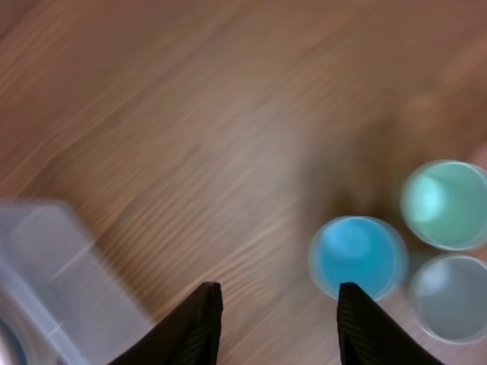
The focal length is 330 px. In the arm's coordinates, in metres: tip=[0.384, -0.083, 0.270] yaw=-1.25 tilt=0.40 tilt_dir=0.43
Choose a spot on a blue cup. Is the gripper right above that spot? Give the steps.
Blue cup: at (358, 252)
Where the gripper would land: (285, 204)
Offset right in the image ~ 0.066 m
Offset up in the image ~ -0.035 m
Image right, in the arm's axes = (cos(yaw), sin(yaw)) = (cos(-1.25), sin(-1.25)) = (0.315, -0.949)
Image up, in the arm's axes = (-sin(yaw), cos(yaw)) = (0.949, 0.315)
Move = offset right * image right + offset up * image up = 0.066 * (0.315, -0.949) + (-0.035) * (0.949, 0.315) = (-0.012, -0.074) m
New position = tip + move = (0.384, -0.083) + (-0.012, -0.074) = (0.372, -0.157) m
Length of the move = sqrt((-0.012)**2 + (-0.074)**2) = 0.075 m
Lined up (within 0.02 m)? 0.075 >= 0.02, so no
